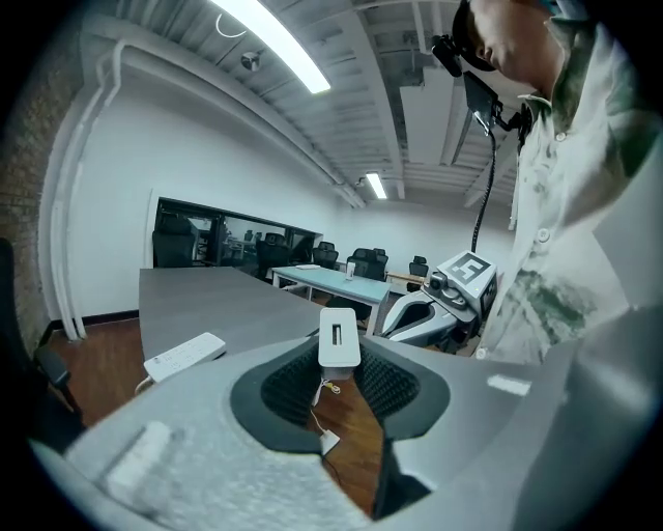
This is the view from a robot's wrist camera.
[request] What's the depth to point (300, 199)? Give it in cm. Reply in plain English.
[reply] Maybe 294 centimeters.
[request] Kindly provide the distance between point (441, 155) and point (324, 238). Give it in cm. Reply in plain English.
[reply] Around 309 centimeters.
[request] Point (404, 262) to point (411, 198), how far? Give it in cm. Reply in plain English.
[reply] My estimate is 166 centimeters.
